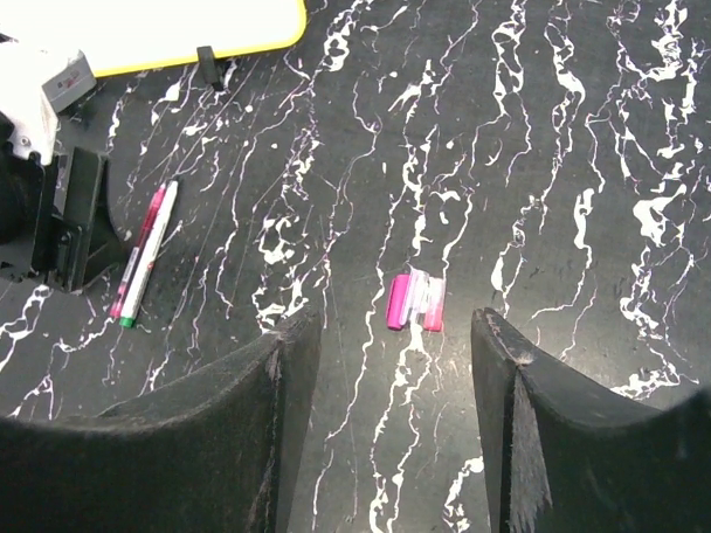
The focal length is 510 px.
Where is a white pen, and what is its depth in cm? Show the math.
Position in the image: (128, 317)
Edge pixels: (124, 327), (175, 180)
Size in pixels = sqrt((175 - 124)^2 + (327 - 180)^2) = 156 px
Actual size ≈ 13.0 cm
Depth = focal length * actual size / size in pixels = 510 * 13.0 / 156 = 42.5 cm
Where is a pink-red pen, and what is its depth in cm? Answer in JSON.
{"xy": [158, 196], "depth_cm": 43.3}
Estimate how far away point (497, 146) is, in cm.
43.0
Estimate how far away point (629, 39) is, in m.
0.453
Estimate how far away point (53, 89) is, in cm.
30.0
